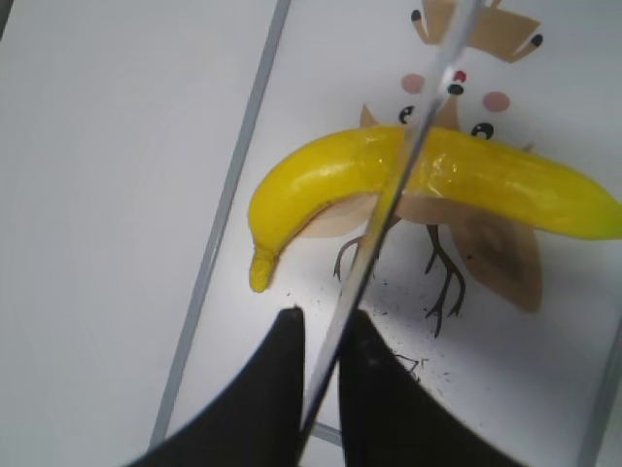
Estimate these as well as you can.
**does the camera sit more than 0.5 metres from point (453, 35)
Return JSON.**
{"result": false}

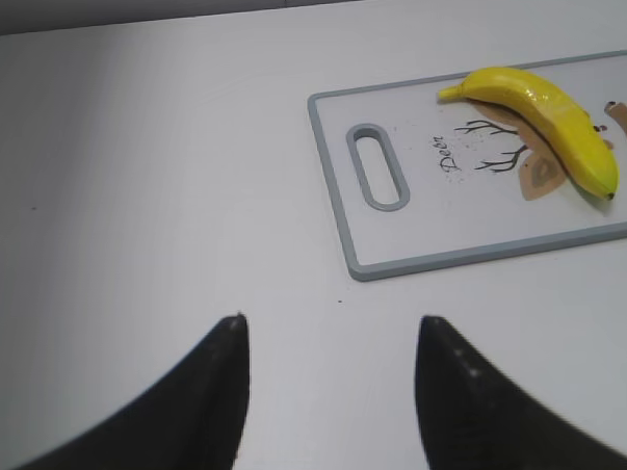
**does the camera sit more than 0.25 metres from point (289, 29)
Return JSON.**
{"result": true}

